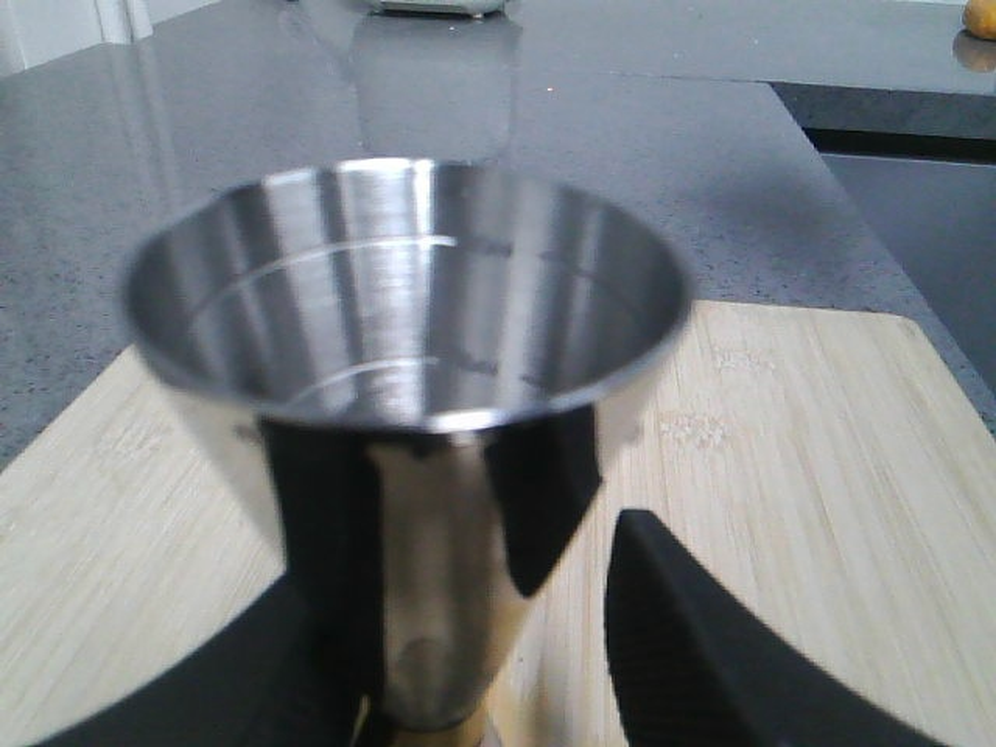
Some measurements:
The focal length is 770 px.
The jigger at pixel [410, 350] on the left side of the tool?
Yes.

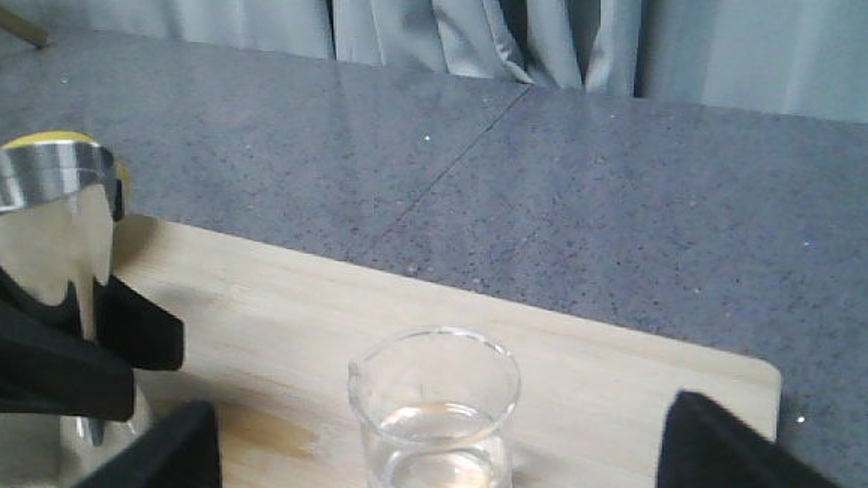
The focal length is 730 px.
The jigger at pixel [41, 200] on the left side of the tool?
Yes.

